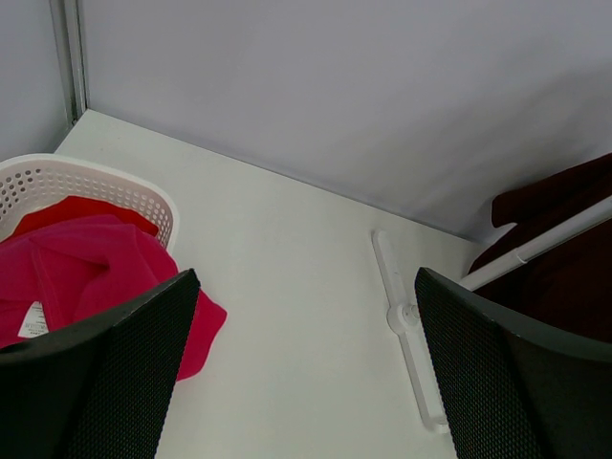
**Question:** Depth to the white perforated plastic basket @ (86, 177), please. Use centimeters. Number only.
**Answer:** 52.5

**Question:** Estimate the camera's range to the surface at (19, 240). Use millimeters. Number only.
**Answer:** 395

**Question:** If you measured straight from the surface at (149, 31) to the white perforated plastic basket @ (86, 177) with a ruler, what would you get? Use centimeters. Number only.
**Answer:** 24.5

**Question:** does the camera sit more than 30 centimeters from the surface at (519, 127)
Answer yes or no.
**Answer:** yes

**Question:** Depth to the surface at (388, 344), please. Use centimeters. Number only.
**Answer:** 64.8

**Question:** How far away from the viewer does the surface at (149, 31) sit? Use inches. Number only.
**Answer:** 22.3

